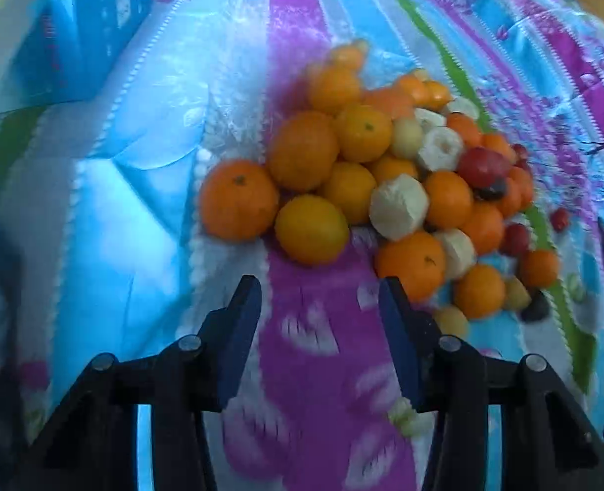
Quick check: how far is the surface at (284, 415) from the surface at (183, 201)?
Answer:
116 millimetres
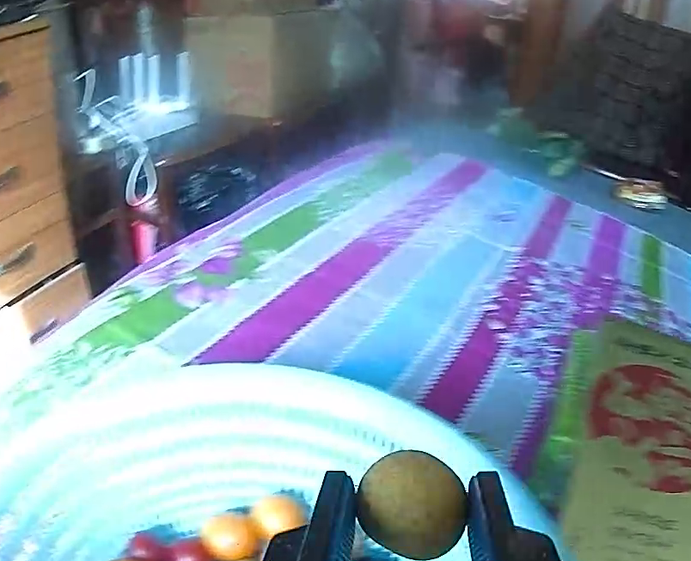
Quick check: how far is the surface at (91, 10) from the surface at (78, 356)?
Answer:
1248 millimetres
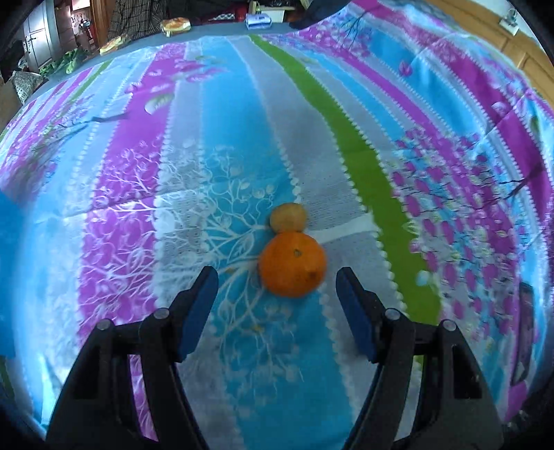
Quick check: how far is the surface at (114, 186) from the surface at (186, 158)?
Answer:
76 millimetres
